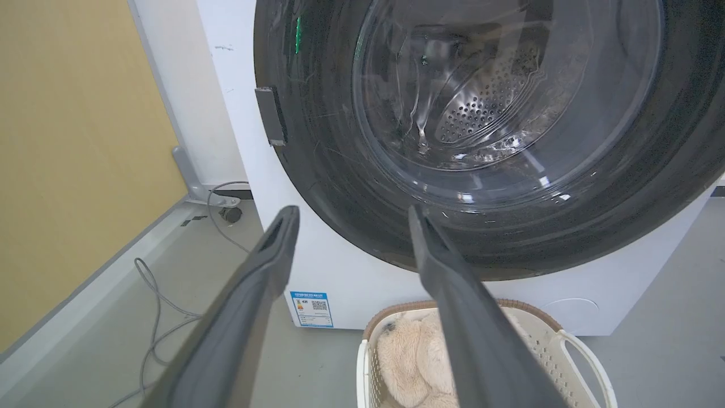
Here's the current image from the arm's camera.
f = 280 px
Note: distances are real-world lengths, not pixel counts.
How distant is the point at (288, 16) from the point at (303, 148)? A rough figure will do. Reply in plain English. Around 0.13 m.
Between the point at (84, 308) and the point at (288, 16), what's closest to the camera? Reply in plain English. the point at (288, 16)
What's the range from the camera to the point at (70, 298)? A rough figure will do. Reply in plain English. That's 0.63 m.
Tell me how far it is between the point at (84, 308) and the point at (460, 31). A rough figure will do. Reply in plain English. About 0.99 m.
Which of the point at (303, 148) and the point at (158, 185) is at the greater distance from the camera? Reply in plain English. Looks like the point at (158, 185).
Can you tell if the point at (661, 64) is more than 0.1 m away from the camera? Yes.
